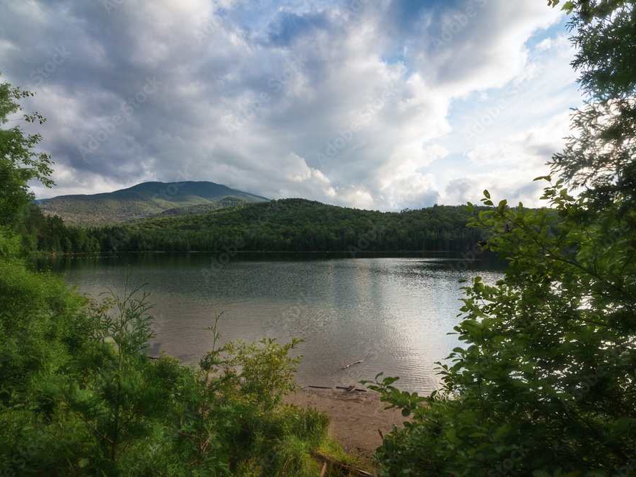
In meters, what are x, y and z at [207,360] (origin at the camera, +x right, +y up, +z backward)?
(-1.30, -1.44, -3.50)

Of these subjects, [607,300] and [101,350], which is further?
[101,350]

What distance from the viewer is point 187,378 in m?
3.88

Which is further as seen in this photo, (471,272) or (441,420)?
(471,272)

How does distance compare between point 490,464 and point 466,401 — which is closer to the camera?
point 490,464

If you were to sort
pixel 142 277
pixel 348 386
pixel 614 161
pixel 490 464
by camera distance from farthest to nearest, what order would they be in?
pixel 142 277 > pixel 348 386 > pixel 614 161 > pixel 490 464

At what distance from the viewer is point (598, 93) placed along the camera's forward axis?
2668 millimetres

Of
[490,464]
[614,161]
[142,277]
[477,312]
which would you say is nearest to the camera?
[490,464]

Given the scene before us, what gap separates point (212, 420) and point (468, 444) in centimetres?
259

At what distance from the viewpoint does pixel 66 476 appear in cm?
245

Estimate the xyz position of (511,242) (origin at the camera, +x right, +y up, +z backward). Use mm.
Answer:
(1777, -32, -2833)

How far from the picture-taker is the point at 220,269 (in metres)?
57.2

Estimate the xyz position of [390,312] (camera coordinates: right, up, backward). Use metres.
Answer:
(6.39, -6.63, -27.11)

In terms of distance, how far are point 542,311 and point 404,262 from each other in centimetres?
7782

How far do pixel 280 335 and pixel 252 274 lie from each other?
32.7 meters

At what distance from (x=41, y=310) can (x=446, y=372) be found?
9535 mm

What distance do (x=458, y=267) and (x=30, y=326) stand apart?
69787 millimetres

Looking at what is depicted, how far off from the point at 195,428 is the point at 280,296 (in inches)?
1177

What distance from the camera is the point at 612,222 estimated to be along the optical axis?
2.36m

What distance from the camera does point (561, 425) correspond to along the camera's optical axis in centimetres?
202

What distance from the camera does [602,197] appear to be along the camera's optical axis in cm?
238

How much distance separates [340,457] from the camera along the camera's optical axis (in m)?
6.06

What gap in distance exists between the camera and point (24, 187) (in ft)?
27.7
